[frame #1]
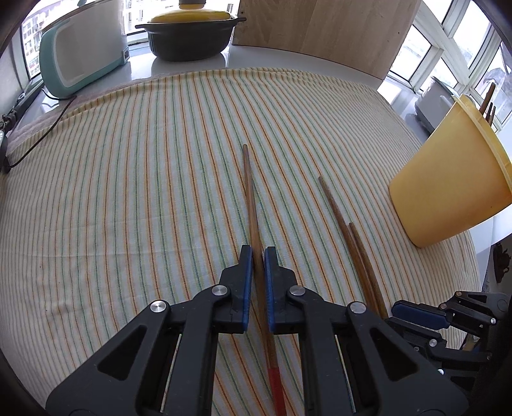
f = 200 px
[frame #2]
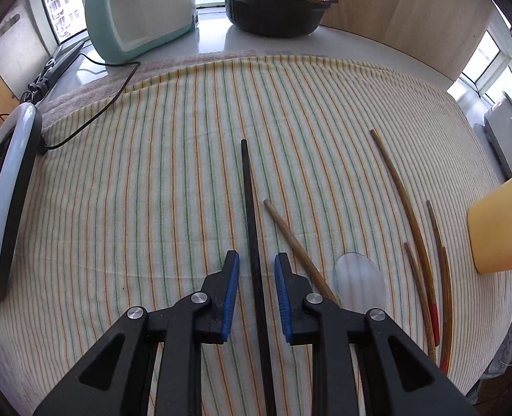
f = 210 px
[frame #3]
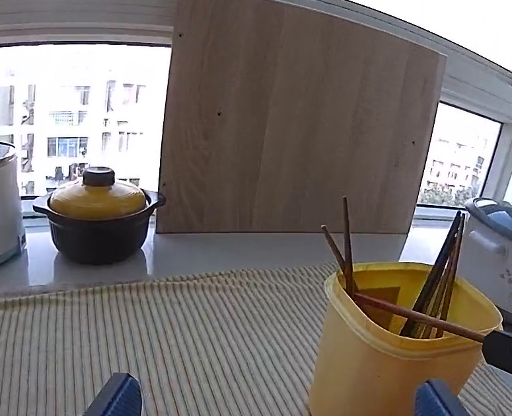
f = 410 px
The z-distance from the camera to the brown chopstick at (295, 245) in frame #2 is 128 mm.
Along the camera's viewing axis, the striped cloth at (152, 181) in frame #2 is 136 mm out.
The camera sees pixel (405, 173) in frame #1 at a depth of 164 mm.
